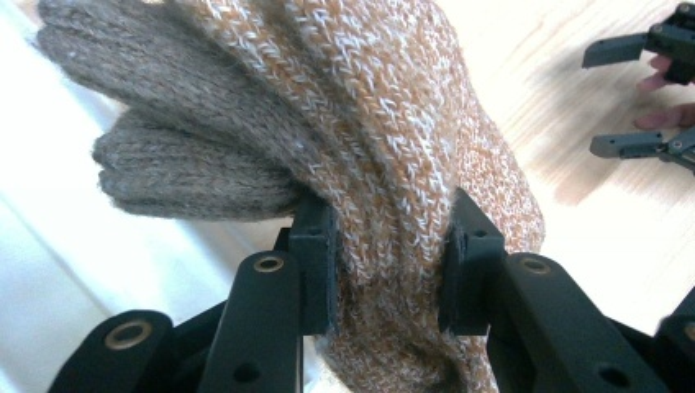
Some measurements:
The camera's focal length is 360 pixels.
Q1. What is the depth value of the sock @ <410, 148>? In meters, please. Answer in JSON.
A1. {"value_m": 0.077}

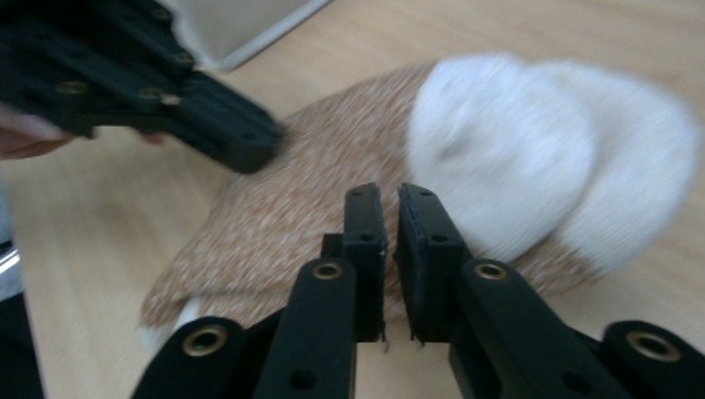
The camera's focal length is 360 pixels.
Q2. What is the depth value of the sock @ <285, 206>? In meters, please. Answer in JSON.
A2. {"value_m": 0.125}

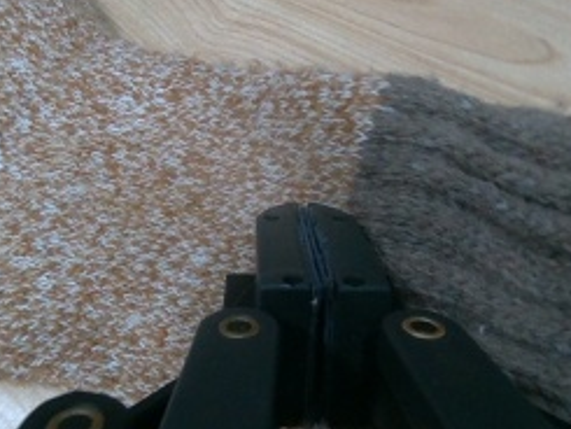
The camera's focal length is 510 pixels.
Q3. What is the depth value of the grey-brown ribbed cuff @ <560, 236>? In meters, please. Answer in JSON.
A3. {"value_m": 0.108}

